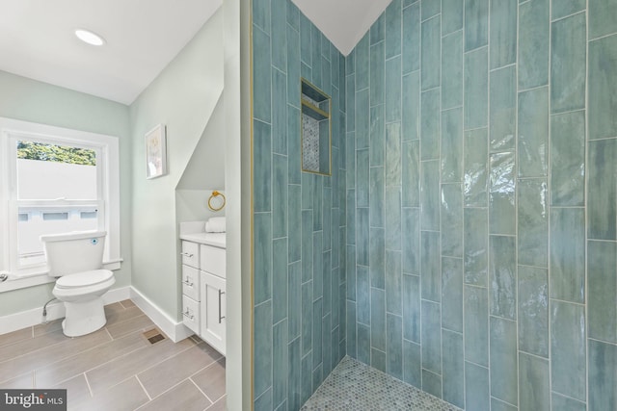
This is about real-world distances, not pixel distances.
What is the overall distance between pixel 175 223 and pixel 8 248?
1.61 m

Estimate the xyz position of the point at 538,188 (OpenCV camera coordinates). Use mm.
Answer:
(1016, -77, 1041)

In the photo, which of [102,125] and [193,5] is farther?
[102,125]

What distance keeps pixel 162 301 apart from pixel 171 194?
3.28ft

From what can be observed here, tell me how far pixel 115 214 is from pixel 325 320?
105 inches

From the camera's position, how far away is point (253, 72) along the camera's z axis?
100 centimetres

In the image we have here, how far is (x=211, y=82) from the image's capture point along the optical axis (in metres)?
1.63

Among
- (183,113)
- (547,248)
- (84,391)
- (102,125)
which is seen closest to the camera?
(547,248)

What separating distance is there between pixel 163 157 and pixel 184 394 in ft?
5.75

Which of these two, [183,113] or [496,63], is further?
[183,113]

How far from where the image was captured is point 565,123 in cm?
99

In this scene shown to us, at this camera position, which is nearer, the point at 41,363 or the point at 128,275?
the point at 41,363

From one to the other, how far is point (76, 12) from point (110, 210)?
1.88 meters

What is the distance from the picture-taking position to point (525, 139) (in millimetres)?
1062

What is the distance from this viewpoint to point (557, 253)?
1.01m

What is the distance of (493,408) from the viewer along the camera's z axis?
1.16 metres

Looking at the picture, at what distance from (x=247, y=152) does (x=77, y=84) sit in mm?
2559

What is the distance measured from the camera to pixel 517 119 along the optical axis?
1.08 metres

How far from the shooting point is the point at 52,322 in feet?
7.27

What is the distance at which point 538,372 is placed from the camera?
1.05 meters

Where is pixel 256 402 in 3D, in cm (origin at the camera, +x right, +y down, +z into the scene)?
(-22, 85, 102)

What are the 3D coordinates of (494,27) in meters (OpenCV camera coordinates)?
(0.88, -0.85, 1.12)

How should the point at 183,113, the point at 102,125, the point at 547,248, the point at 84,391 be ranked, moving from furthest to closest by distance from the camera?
the point at 102,125 → the point at 183,113 → the point at 84,391 → the point at 547,248
